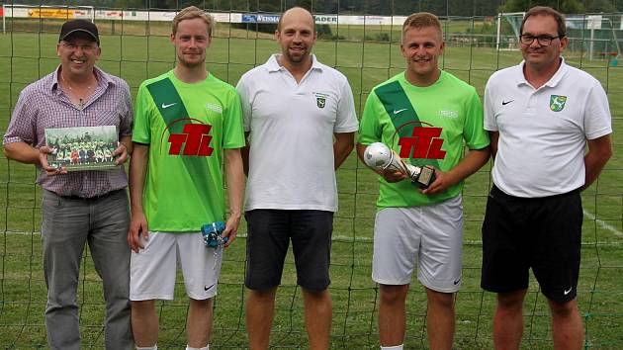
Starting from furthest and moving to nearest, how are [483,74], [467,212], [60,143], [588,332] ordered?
[483,74], [467,212], [588,332], [60,143]

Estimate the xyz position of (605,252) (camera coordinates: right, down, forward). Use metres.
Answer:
(2.90, 0.77, 9.33)

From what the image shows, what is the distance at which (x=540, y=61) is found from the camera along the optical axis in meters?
5.03

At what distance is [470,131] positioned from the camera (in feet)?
17.5

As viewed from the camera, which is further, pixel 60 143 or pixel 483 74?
pixel 483 74

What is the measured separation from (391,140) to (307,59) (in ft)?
2.16

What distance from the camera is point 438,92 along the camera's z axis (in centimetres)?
529

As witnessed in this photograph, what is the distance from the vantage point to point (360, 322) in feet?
22.4

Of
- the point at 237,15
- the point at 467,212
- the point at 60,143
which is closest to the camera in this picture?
the point at 60,143

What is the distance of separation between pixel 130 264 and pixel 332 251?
4081 millimetres

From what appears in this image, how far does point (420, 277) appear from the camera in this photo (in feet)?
17.8

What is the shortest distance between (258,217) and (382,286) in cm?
83

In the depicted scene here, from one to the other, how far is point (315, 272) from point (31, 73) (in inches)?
834

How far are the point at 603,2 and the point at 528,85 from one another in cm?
269

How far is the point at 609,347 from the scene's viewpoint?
20.7ft

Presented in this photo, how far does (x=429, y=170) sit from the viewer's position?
5156 millimetres

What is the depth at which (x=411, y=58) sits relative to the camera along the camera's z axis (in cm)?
523

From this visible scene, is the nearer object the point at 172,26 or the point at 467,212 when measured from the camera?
the point at 172,26

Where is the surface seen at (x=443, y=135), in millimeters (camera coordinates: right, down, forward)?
(733, -217, 5250)

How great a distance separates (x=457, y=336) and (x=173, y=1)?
3581 mm

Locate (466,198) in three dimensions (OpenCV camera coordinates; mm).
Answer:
(1990, 299, 12164)

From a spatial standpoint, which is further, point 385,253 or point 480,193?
point 480,193

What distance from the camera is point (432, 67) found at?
523 centimetres
